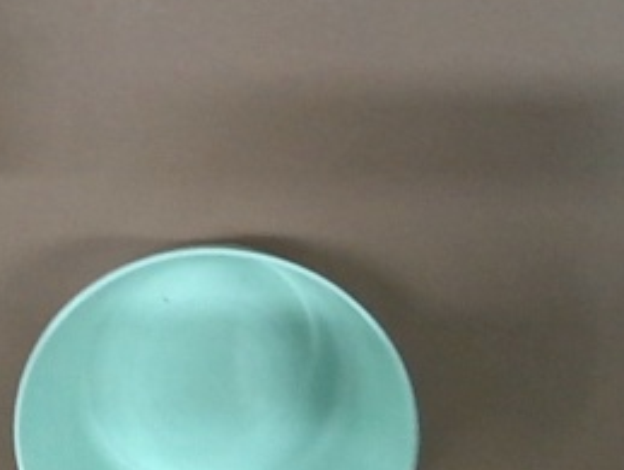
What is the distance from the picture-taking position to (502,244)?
0.322 m

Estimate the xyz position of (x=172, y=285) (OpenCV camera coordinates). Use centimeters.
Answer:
(-4.7, 1.7, 31.2)

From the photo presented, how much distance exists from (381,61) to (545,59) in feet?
0.170

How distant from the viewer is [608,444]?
346mm

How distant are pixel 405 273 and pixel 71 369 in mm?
116

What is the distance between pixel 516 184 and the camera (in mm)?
316

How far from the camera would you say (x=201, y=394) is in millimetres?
324

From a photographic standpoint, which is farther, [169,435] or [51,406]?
[169,435]

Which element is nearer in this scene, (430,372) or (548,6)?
(548,6)

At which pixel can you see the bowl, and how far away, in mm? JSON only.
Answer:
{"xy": [218, 432], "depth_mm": 329}

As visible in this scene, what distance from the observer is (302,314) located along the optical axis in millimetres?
319

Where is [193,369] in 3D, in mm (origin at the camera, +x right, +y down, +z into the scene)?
(-41, 46, 321)

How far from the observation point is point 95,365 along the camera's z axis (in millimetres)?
315

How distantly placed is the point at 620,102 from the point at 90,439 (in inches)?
8.18

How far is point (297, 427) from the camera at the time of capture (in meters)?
0.328

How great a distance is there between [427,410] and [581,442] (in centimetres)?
5.5

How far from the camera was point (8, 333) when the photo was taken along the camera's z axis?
1.022ft
